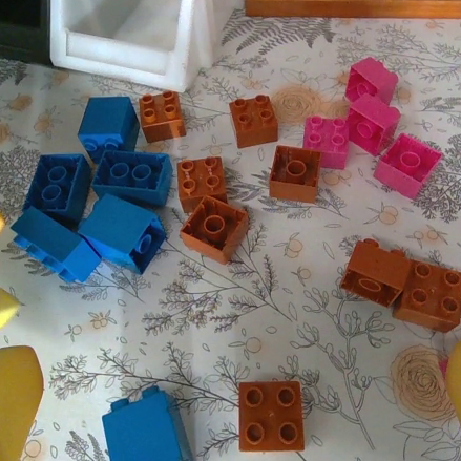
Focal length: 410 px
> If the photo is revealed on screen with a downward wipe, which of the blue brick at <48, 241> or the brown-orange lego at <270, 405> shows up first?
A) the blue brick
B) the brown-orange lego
A)
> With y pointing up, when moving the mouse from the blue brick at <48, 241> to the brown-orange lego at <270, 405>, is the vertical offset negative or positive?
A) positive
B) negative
B)
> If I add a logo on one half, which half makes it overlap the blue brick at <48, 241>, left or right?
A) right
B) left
B)
